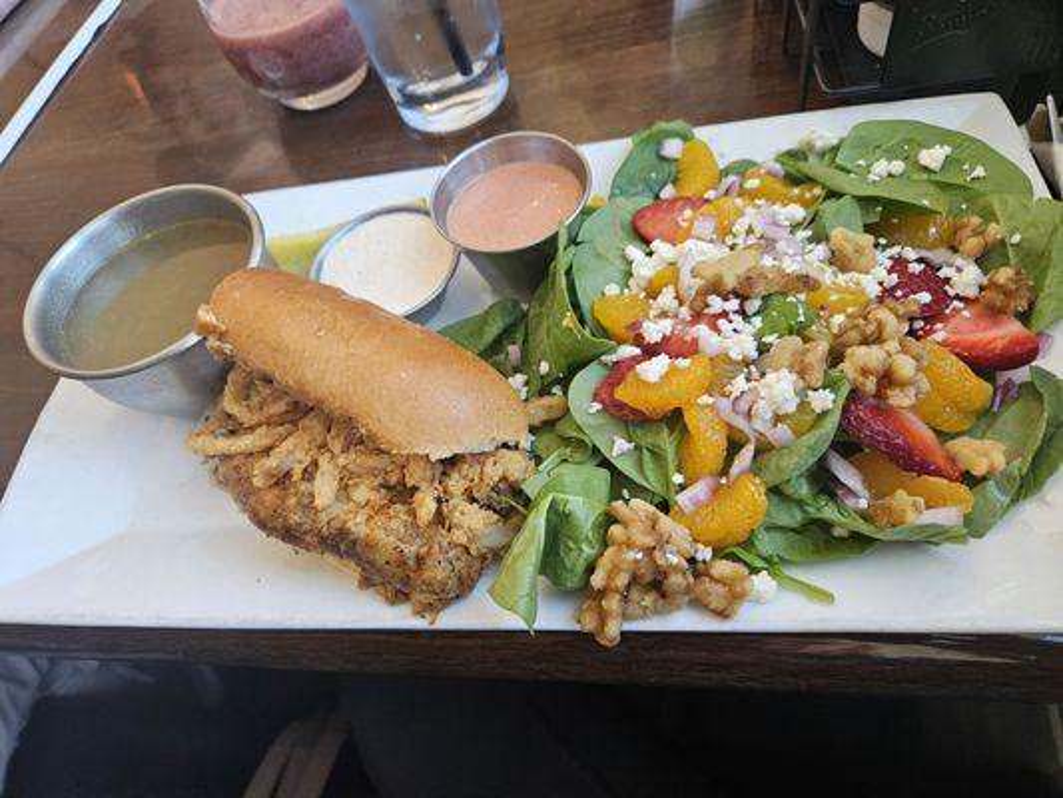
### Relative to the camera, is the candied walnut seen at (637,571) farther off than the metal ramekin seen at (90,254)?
no

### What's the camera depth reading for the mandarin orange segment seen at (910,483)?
358mm

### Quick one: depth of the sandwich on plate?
395mm

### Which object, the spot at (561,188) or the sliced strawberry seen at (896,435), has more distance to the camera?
the spot at (561,188)

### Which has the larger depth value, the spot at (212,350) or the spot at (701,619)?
the spot at (212,350)

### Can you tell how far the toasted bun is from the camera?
383mm

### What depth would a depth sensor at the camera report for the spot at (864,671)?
343mm

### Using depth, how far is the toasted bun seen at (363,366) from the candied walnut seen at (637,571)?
111mm

